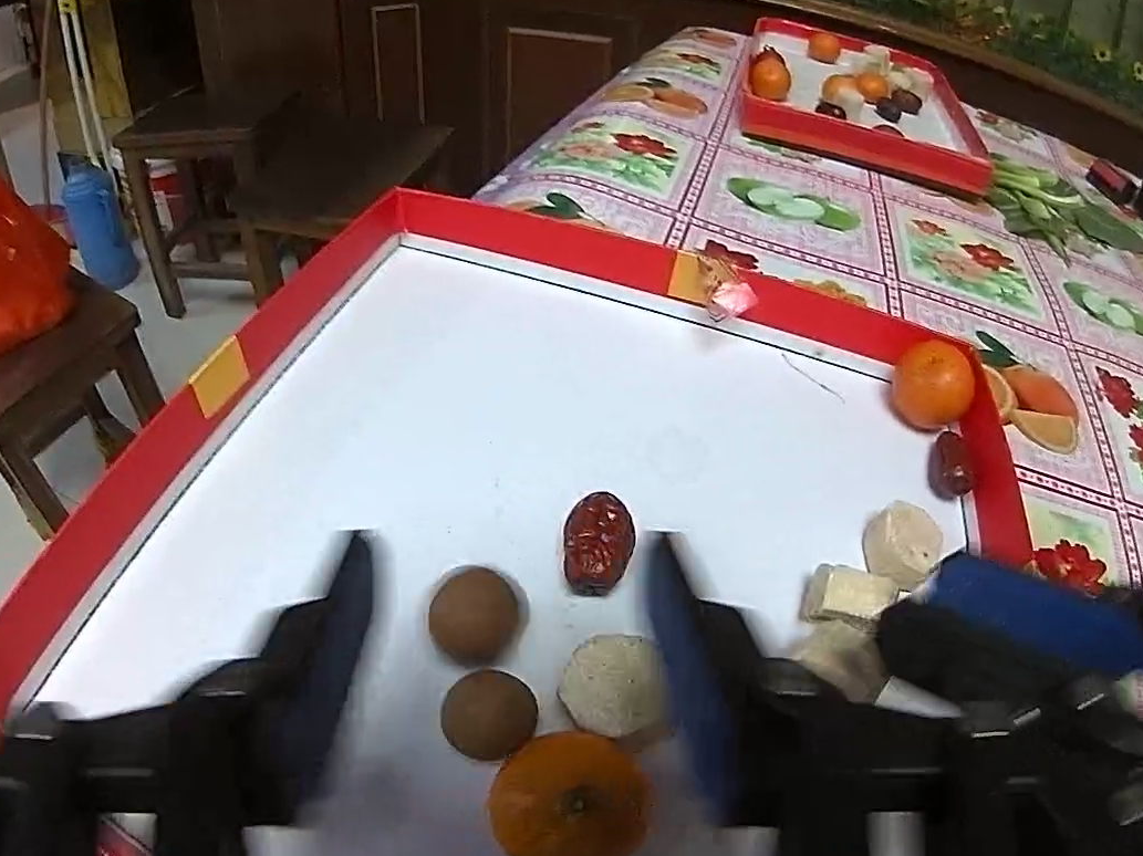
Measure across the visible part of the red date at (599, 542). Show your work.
True size ≈ 2.9 cm
Opposite edges: (599, 491), (599, 596)
Apparent size = 596 - 491 = 105 px
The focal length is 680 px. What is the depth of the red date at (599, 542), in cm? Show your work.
Distance from the camera = focal length · true size / apparent size = 680 · 2.9 / 105 = 18.8 cm
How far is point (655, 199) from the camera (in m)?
0.367
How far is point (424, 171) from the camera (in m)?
1.128
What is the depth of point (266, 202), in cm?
100.6
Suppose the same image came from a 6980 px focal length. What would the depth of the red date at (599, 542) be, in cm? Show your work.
Distance from the camera = focal length · true size / apparent size = 6980 · 2.9 / 105 = 192.8 cm
